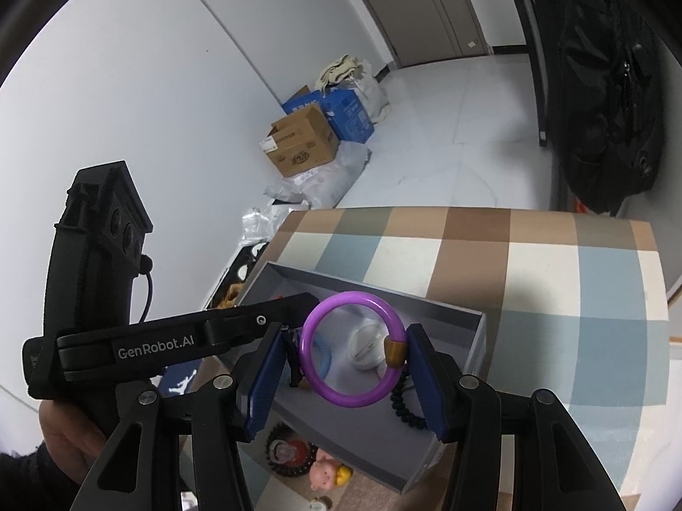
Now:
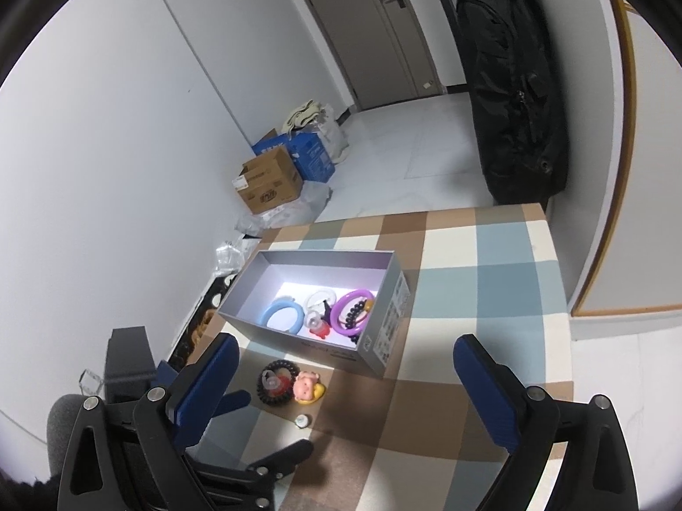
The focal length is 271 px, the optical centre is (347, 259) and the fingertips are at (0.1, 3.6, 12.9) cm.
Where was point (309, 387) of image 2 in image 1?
[330, 476]
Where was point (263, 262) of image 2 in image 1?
[274, 276]
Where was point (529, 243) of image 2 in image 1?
[640, 288]
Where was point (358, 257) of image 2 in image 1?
[432, 309]
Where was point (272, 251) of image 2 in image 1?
[285, 266]
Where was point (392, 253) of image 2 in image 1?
[481, 314]
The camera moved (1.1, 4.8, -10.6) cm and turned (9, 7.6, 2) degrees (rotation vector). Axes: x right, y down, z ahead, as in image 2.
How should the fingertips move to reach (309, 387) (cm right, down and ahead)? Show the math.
Same point in image 1: (330, 476)
Lens distortion: too large to triangulate
Depth ≈ 21.1 cm
Right of the camera ≈ -3.3 cm
Down from the camera ≈ 11.0 cm
Offset = (right, down, depth) - fingertips = (-3.3, 11.0, 21.1) - (0.1, 3.6, 12.9) = (-3.4, 7.4, 8.2) cm
Would closing now pinch that exact spot? no
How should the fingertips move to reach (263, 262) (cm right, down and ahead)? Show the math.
Same point in image 1: (274, 276)
Lens distortion: small
Corrected for the turn = (274, 276) rotated by (-9, -7.6, -2) degrees = (233, 325)
Disparity in y = 325 - 262 = 63 px
Pixels from centre = 325 - 259 = 66 px
Depth = (focal length * move down - pixels from centre * move ahead) / disparity = (271 * 4.8 - 66 * (-10.6)) / 63 = (1300.8 - (-699.6)) / 63 = 2000.4 / 63 = 31.8 cm
Right of the camera ≈ -10.2 cm
Down from the camera ≈ 0.4 cm
Offset = (right, down, depth) - fingertips = (-10.2, 0.4, 31.8) - (0.1, 3.6, 12.9) = (-10.3, -3.2, 18.9) cm
Would closing now pinch that exact spot? no
